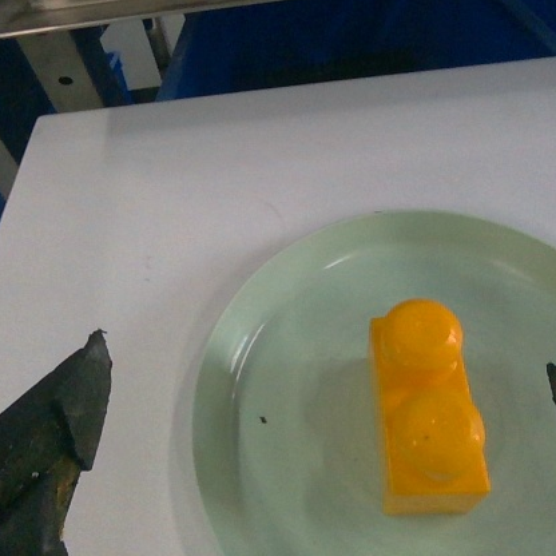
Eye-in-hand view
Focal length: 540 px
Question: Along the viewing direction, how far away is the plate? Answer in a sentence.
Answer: It's 20.8 centimetres away.

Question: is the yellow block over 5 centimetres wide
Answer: no

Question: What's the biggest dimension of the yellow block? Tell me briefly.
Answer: Around 7.0 centimetres, longest side.

